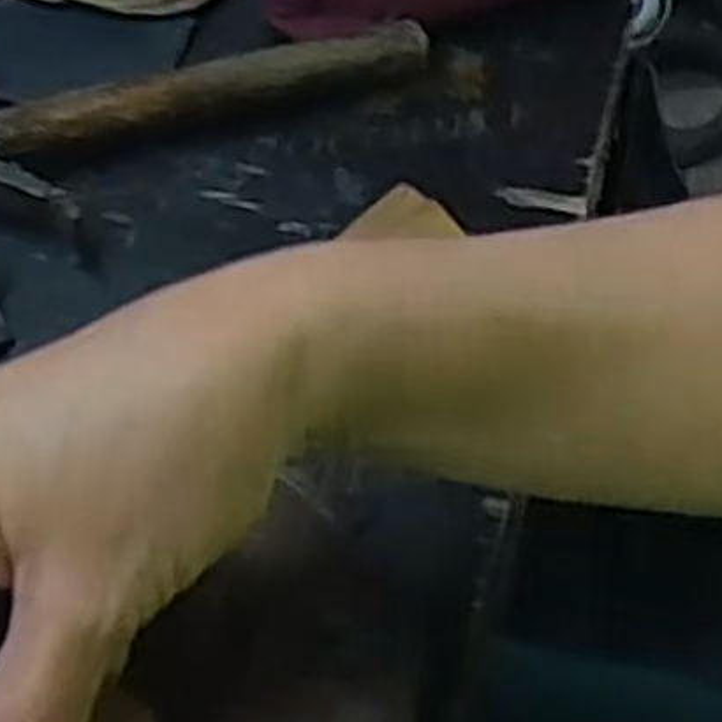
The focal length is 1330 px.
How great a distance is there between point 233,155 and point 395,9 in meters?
0.090

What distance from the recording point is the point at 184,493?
0.260 meters

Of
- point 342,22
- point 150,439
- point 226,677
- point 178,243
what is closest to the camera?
point 150,439

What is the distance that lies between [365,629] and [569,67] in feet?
0.892

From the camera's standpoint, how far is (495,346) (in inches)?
11.27

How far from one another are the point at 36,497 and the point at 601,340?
4.93 inches

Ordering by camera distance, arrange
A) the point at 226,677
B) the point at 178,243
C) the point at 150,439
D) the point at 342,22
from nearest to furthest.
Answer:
the point at 150,439 < the point at 226,677 < the point at 178,243 < the point at 342,22

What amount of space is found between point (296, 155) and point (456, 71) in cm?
7.9

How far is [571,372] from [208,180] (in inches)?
8.35

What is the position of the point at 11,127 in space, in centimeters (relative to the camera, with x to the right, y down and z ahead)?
(-12.3, -8.2, 45.5)

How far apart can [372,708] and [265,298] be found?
0.103 meters

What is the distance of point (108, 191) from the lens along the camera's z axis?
0.462 metres

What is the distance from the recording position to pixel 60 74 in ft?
1.714

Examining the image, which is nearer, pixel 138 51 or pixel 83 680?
pixel 83 680

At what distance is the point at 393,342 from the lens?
0.277 metres

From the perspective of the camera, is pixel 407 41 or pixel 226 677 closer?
pixel 226 677

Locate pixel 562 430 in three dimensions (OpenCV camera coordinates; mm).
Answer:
(45, 15, 306)

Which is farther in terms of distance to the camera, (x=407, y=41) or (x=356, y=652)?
(x=407, y=41)

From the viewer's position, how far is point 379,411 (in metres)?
0.285

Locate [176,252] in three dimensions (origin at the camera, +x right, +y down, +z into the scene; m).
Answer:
(-0.062, -0.037, 0.445)

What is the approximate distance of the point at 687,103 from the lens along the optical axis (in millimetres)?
1653

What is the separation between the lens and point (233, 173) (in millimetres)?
470

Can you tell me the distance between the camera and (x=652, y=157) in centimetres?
71.8
